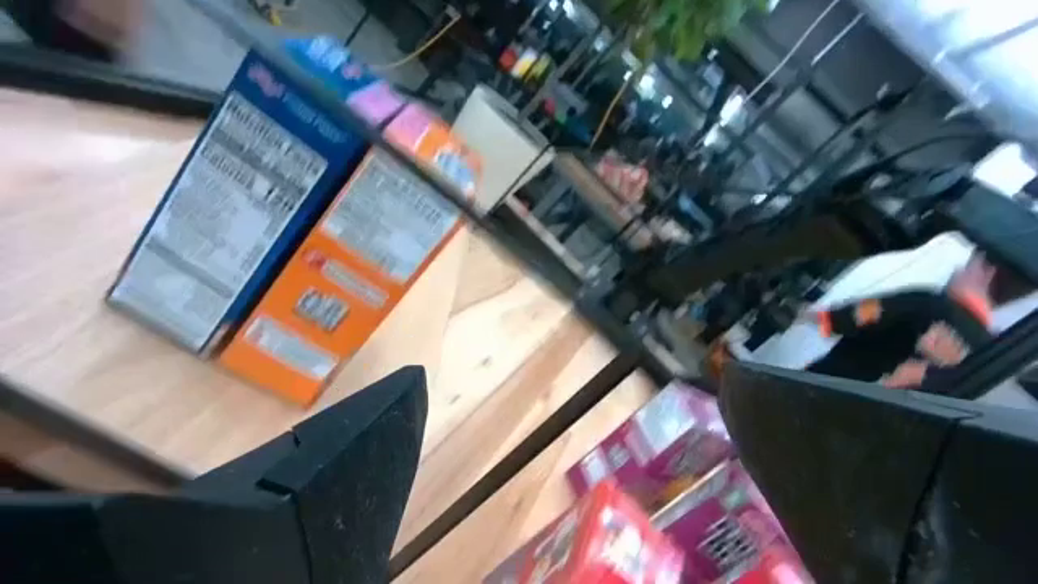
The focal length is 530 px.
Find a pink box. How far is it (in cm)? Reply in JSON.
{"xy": [669, 445], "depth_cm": 37.2}
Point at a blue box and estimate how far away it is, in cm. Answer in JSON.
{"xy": [271, 161], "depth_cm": 16.4}
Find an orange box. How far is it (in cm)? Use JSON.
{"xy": [386, 226], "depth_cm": 17.7}
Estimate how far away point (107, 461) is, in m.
0.167
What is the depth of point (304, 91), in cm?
15.4
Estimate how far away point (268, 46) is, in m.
0.150
